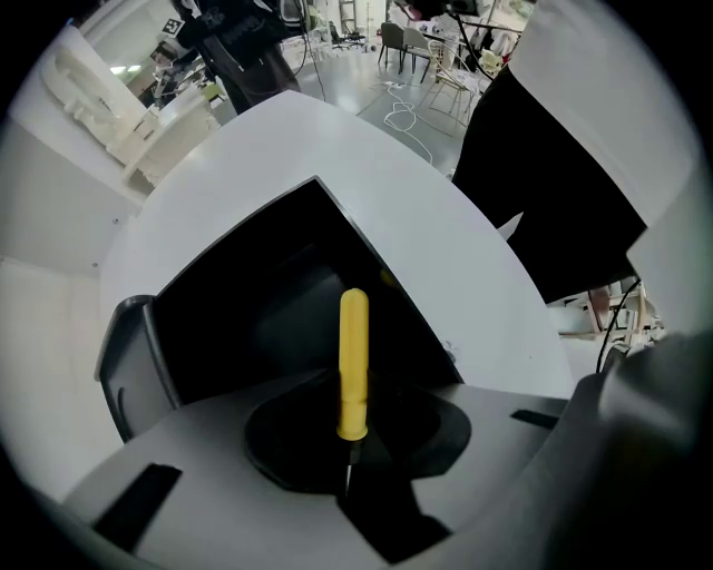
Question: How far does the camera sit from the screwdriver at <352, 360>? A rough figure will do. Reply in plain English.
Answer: The screwdriver at <352, 360> has a depth from the camera of 10 cm.

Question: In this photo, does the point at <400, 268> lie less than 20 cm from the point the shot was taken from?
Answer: Yes.

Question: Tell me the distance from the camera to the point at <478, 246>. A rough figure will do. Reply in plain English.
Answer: The depth at the point at <478, 246> is 12 cm.

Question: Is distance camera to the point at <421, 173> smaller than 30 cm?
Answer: Yes.

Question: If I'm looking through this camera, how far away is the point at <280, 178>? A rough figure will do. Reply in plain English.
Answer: From where the picture was taken, the point at <280, 178> is about 14 cm away.

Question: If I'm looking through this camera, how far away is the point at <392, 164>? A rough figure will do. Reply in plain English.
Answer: The photo places the point at <392, 164> at a depth of 14 cm.

